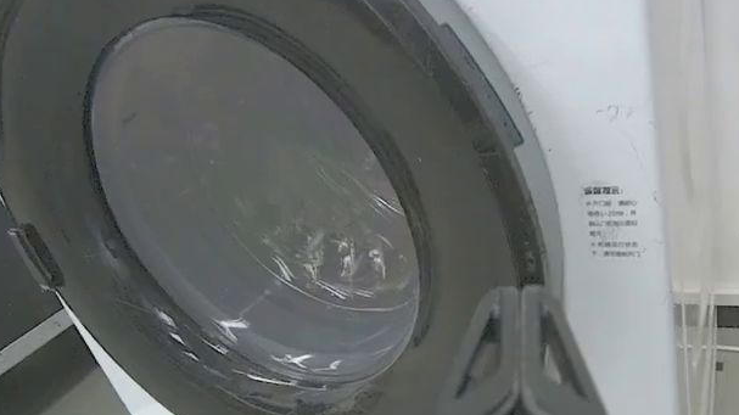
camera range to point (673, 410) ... 35.7 cm
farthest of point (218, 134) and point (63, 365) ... point (63, 365)
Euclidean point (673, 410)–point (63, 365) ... 149.0 cm
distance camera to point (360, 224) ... 48.0 cm
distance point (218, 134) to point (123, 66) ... 7.6 cm
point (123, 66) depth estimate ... 48.3 cm
